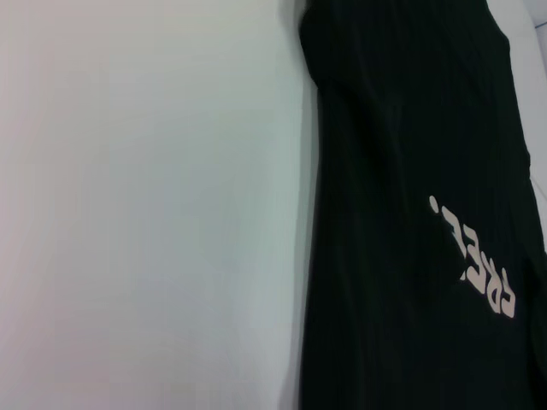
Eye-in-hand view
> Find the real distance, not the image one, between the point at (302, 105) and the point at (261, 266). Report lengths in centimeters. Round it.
roughly 10 cm
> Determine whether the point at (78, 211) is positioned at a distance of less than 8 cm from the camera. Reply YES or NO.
NO
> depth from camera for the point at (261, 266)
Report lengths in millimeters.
roughly 213 mm
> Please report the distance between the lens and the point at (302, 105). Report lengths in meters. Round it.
roughly 0.27 m
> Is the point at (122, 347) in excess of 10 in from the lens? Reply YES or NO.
NO
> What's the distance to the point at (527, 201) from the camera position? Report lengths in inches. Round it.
roughly 26 in
